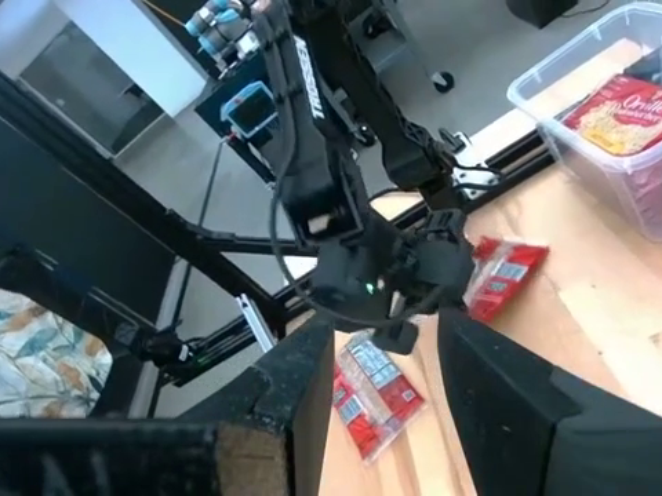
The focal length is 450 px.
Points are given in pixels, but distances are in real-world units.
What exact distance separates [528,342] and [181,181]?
475.7 cm

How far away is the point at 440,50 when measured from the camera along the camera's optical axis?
9.998ft

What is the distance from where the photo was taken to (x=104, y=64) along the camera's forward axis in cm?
489.9

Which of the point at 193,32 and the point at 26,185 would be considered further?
the point at 26,185

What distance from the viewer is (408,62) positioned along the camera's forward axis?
10.568 ft

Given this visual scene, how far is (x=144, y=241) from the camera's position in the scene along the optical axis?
3434 mm

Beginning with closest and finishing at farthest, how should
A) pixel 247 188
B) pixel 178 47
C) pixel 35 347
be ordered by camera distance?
pixel 35 347, pixel 247 188, pixel 178 47

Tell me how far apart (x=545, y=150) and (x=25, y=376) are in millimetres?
2425

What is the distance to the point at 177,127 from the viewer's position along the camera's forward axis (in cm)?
570.0

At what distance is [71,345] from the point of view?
2.426 metres

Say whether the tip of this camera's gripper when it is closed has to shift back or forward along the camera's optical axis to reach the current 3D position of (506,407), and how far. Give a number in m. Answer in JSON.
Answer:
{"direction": "back", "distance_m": 0.039}

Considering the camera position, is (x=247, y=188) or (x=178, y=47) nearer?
(x=247, y=188)

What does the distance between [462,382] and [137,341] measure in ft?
2.706

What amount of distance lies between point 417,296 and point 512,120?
0.458 metres

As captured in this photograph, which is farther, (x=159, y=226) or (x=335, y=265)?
(x=159, y=226)

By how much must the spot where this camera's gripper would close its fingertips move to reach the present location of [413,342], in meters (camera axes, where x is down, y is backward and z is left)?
(0.081, -0.361, -0.074)

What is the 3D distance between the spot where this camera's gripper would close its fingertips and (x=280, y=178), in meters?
0.333

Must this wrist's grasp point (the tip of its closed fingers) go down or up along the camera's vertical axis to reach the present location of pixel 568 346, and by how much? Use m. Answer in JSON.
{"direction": "down", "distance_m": 0.088}

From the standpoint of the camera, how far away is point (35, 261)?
0.677 metres

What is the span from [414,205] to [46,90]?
5542 mm

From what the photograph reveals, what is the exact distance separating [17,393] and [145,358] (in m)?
1.701

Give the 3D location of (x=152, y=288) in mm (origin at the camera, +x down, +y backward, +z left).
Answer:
(295, -3249, 1292)

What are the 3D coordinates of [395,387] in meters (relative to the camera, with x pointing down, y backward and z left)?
(0.180, -0.569, -0.082)

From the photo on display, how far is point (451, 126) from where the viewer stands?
93.72 inches

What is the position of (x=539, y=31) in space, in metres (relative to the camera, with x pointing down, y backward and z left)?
(-1.212, -2.449, -1.166)

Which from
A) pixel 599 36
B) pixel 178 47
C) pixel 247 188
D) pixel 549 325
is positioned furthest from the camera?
pixel 178 47

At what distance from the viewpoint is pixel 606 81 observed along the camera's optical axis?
0.546 meters
